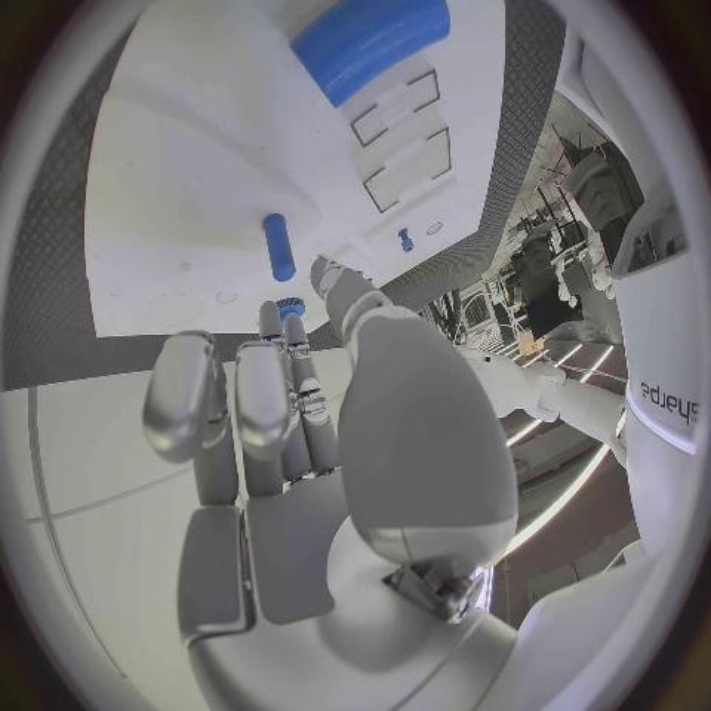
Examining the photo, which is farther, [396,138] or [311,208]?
[311,208]

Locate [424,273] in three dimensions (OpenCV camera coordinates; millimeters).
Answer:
(157, -135, 382)

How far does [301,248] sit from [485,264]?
54.9 centimetres

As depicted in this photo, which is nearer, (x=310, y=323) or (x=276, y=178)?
(x=276, y=178)

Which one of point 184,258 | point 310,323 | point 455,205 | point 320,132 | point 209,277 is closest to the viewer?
point 320,132

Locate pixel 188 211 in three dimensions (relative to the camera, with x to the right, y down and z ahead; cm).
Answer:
(-9.7, -7.0, 8.6)

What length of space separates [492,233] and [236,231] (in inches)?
16.69

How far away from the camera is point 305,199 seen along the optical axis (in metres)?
0.131

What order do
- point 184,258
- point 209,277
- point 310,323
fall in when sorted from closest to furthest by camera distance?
point 184,258
point 209,277
point 310,323

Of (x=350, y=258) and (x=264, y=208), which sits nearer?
(x=264, y=208)

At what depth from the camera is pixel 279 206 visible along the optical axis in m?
0.120

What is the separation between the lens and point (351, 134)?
0.097 meters

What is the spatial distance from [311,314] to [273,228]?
232 millimetres

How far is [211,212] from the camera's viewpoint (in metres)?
0.097

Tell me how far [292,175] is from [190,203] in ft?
0.222

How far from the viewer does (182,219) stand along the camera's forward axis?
0.088m

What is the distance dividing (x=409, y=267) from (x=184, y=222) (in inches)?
12.44

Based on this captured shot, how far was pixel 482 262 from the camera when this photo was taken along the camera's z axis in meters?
0.457

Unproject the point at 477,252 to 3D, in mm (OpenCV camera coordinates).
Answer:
(295, -187, 376)

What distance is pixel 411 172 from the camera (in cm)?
12.2

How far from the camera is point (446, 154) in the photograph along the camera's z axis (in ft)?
0.352

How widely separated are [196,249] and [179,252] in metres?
0.013

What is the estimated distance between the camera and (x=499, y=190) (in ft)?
0.616
